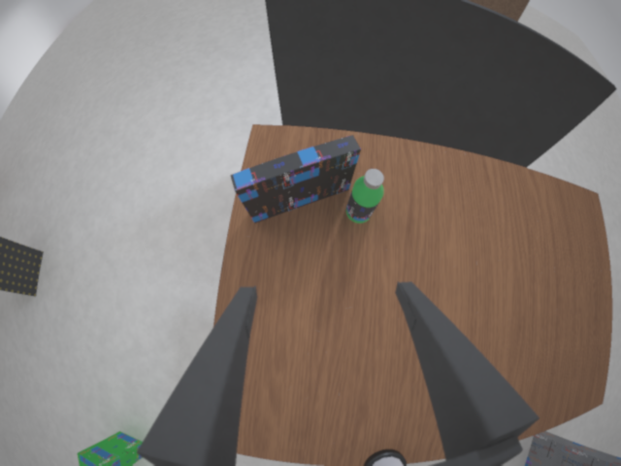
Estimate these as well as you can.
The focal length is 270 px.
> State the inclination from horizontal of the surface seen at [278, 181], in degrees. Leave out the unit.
89
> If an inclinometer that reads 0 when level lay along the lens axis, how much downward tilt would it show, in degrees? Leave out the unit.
74
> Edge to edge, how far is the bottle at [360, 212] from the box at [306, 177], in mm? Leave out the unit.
23
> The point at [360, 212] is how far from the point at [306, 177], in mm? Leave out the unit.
122
